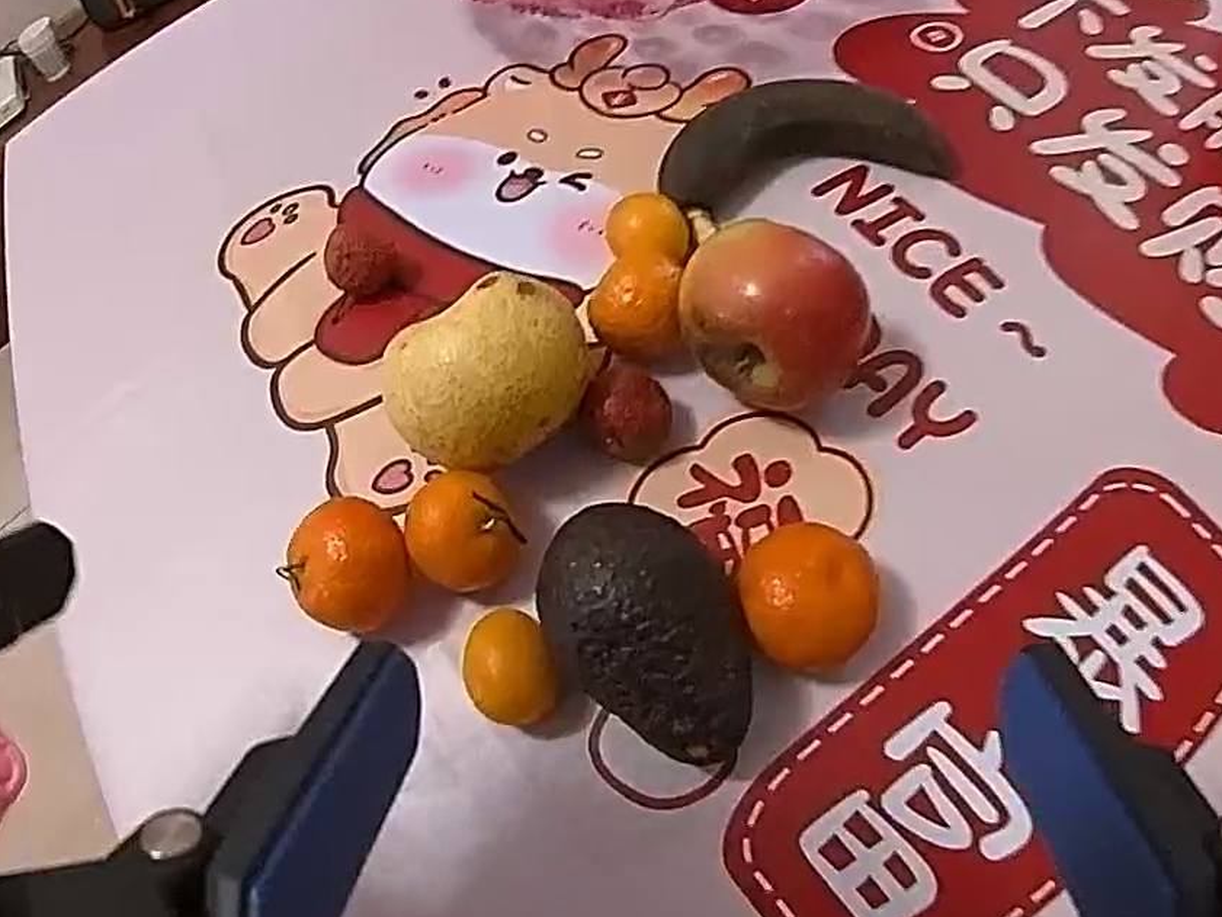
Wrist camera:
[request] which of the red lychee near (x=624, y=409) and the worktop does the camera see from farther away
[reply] the red lychee
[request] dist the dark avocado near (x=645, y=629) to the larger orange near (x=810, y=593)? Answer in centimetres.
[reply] 4.9 cm
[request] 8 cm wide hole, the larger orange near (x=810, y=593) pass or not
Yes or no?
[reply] yes
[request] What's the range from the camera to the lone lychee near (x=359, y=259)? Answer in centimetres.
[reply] 34.8 cm
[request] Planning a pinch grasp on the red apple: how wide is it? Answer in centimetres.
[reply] 6.5 cm
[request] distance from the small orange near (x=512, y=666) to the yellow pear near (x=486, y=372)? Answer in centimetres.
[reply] 9.0 cm
